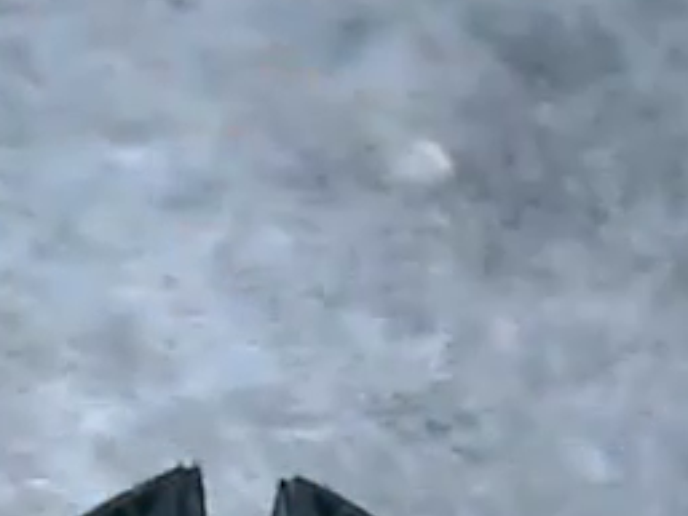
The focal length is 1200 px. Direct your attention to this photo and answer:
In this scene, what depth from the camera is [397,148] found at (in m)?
0.14

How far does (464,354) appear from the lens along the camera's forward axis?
145 mm

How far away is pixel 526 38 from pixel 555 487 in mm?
55

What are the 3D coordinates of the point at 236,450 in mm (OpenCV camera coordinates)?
(-13, 24, 149)

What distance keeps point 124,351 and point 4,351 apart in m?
0.01

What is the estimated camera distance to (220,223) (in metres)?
0.14

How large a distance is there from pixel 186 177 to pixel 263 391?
2.8cm

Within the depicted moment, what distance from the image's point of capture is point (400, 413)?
0.483 feet

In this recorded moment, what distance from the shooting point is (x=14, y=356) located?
5.76 inches

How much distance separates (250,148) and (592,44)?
0.132 ft

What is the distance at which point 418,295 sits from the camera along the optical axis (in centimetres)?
14.4

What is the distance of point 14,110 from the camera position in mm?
139

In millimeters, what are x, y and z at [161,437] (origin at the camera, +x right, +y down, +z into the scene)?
(-23, 22, 149)

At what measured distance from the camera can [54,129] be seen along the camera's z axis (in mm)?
140

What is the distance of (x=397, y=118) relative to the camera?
0.14 m

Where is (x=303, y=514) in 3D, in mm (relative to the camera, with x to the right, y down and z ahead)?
(-4, 25, 117)
